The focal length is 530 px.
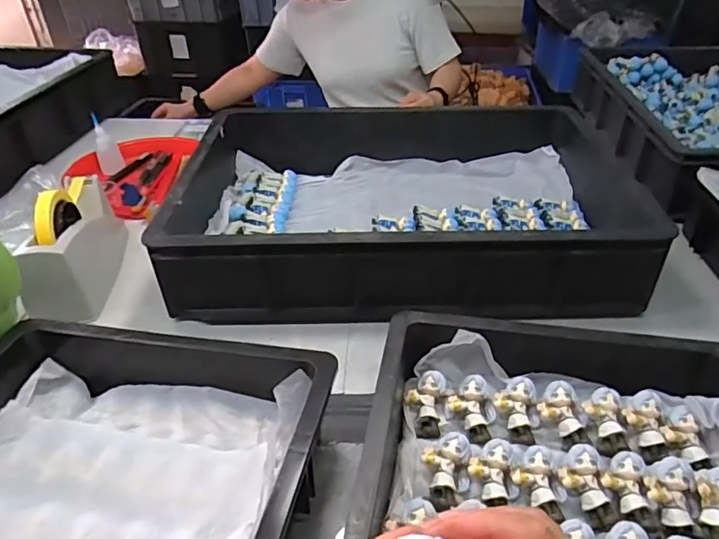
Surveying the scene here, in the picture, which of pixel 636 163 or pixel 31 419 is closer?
pixel 31 419

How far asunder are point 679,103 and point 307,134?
2.208 ft

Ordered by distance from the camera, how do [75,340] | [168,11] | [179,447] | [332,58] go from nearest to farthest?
[179,447], [75,340], [332,58], [168,11]

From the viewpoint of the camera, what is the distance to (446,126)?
890mm

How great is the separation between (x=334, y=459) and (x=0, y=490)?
0.26 metres

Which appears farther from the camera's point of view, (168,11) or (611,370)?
(168,11)

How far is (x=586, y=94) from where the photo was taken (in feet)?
3.49

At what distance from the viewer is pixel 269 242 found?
1.856 ft

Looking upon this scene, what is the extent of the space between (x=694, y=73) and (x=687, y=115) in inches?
9.07

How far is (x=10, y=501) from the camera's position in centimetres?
40.1

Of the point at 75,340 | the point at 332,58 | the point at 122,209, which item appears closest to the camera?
the point at 75,340

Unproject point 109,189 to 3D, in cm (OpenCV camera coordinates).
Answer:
(-39.1, -12.6, 86.1)

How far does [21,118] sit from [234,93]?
2.055 feet

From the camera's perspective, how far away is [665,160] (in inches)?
30.20

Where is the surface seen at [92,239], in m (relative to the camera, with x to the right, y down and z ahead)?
(-0.332, -0.038, 0.687)

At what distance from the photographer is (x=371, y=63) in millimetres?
1239

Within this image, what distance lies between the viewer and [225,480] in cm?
43.3

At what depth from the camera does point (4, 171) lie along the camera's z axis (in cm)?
90.3

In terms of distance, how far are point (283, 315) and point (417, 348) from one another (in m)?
0.18

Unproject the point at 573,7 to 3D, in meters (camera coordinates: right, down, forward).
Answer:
(0.724, -0.885, 1.769)

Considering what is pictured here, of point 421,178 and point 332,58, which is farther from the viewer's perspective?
point 332,58

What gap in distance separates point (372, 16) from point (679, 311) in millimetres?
884

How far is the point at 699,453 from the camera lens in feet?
1.41
